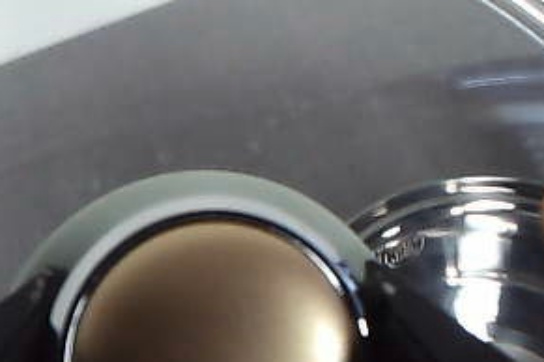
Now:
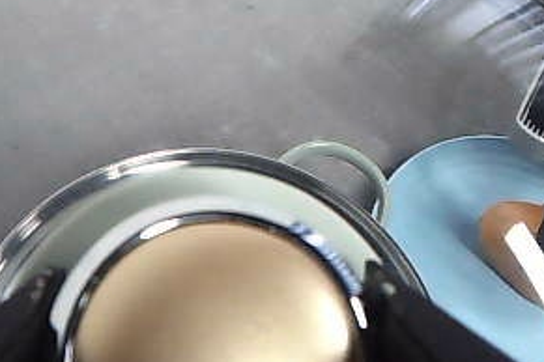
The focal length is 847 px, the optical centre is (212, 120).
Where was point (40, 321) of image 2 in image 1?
on the gripper
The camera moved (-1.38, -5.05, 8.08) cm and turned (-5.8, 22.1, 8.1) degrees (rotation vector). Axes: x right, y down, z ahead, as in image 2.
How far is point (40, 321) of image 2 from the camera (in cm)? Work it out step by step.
Same point in image 1: it moves with the camera, so can't triangulate
Estimated depth: about 11.0 cm
